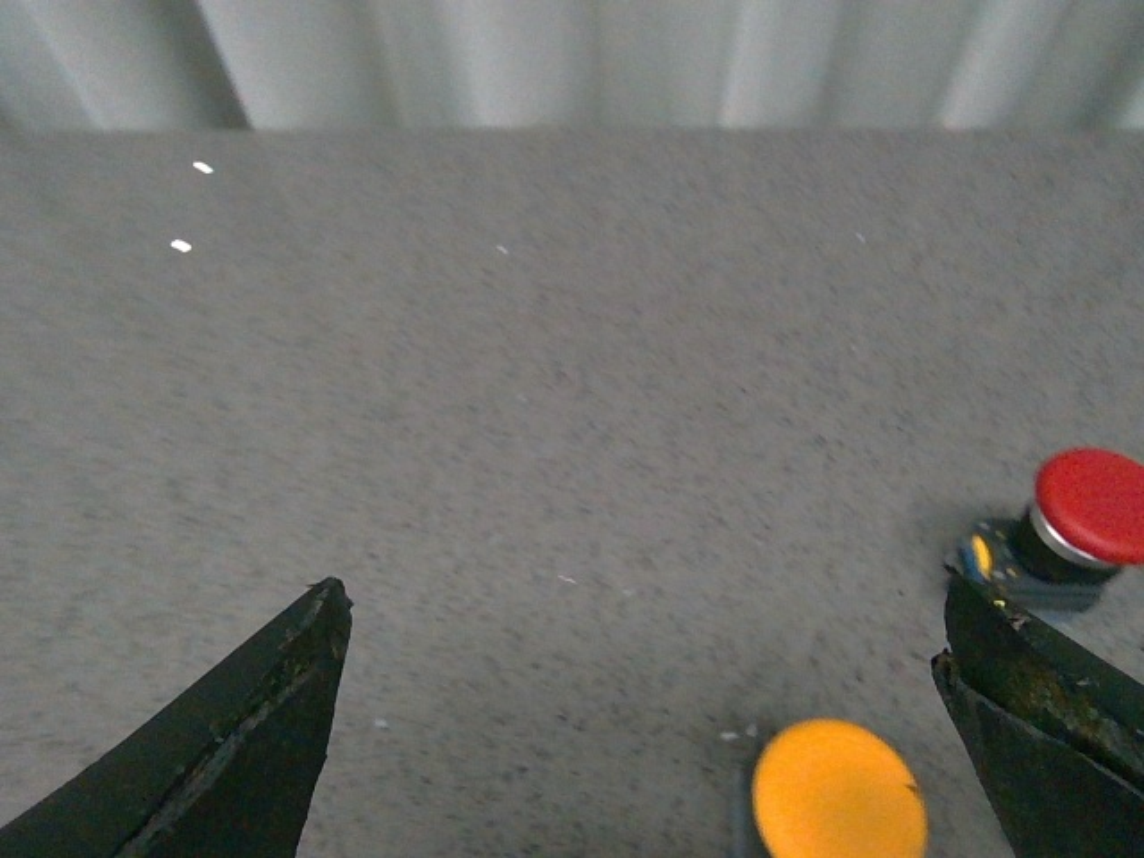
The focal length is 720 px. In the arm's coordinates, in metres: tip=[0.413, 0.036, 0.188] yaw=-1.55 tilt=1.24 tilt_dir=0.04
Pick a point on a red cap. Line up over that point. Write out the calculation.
Red cap: pixel (1091, 490)
Spot straight below the gripper: (613, 841)
Gap right in the picture ~ 0.142 m
Gap up in the picture ~ 0.075 m
Picture right, in the arm's axes = (cos(yaw), sin(yaw)) = (cos(-1.55), sin(-1.55)) = (0.021, -1.000)
Picture up, in the arm's axes = (-sin(yaw), cos(yaw)) = (1.000, 0.021)
Move = gap right * picture right + gap up * picture up = 0.142 * (0.021, -1.000) + 0.075 * (1.000, 0.021) = (0.078, -0.140) m
Target = tip + move = (0.413, 0.036) + (0.078, -0.140) = (0.491, -0.104) m
Length of the move = sqrt(0.078**2 + (-0.140)**2) = 0.160 m
Lined up already (within 0.02 m)? 0.160 >= 0.02, so no
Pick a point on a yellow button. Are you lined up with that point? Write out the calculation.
Yellow button: pixel (835, 794)
Spot straight below the gripper: (613, 841)
Gap right in the picture ~ 0.050 m
Gap up in the picture ~ -0.005 m (measured parallel to the ground, though from here the point appears above the landing spot)
Picture right, in the arm's axes = (cos(yaw), sin(yaw)) = (cos(-1.55), sin(-1.55)) = (0.021, -1.000)
Picture up, in the arm's axes = (-sin(yaw), cos(yaw)) = (1.000, 0.021)
Move = gap right * picture right + gap up * picture up = 0.050 * (0.021, -1.000) + (-0.005) * (1.000, 0.021) = (-0.004, -0.050) m
Target = tip + move = (0.413, 0.036) + (-0.004, -0.050) = (0.409, -0.014) m
Length of the move = sqrt((-0.004)**2 + (-0.050)**2) = 0.050 m
Lined up (within 0.02 m)? 0.050 >= 0.02, so no
